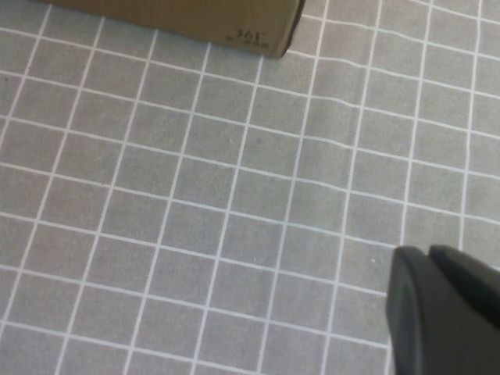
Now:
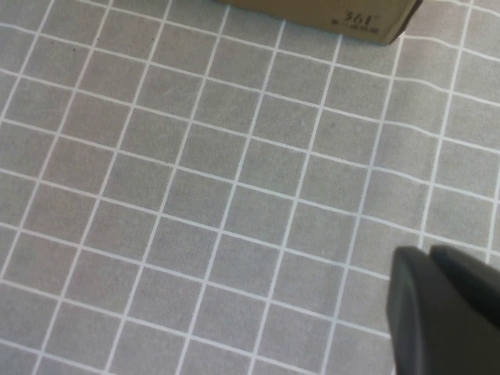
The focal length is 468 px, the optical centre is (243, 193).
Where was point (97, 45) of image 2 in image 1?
[29, 74]
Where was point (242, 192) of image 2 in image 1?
[177, 208]
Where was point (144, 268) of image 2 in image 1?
[85, 287]
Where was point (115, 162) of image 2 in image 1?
[51, 186]
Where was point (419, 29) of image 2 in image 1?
[331, 51]
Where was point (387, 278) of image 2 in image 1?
[314, 279]
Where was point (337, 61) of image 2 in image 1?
[260, 82]
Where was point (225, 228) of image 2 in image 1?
[162, 243]
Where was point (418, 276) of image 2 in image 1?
on the gripper
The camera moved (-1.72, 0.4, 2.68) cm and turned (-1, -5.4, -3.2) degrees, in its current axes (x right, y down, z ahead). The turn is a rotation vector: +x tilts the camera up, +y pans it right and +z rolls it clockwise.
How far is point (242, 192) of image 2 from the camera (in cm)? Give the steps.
In image 1: (177, 208)
Lens distortion: small
Corrected for the turn = (177, 208) rotated by (1, 5.4, 3.2) degrees = (221, 197)
Shift in x = 221 - 242 = -21 px
Pixels from centre = 221 - 243 = -22 px
Depth = (focal length * move right - pixels from centre * move ahead) / shift = (468 * (-1.72) - (-22) * 2.68) / (-21) = (-804.96 - (-58.96)) / (-21) = -746 / (-21) = 35.5 cm
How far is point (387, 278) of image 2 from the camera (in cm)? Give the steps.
In image 1: (314, 279)
Lens distortion: small
Corrected for the turn = (314, 279) rotated by (1, 5.4, 3.2) degrees = (355, 277)
Shift in x = 355 - 387 = -32 px
Pixels from centre = 355 - 243 = 112 px
Depth = (focal length * move right - pixels from centre * move ahead) / shift = (468 * (-1.72) - 112 * 2.68) / (-32) = (-804.96 - 300.16) / (-32) = -1105.12 / (-32) = 34.5 cm
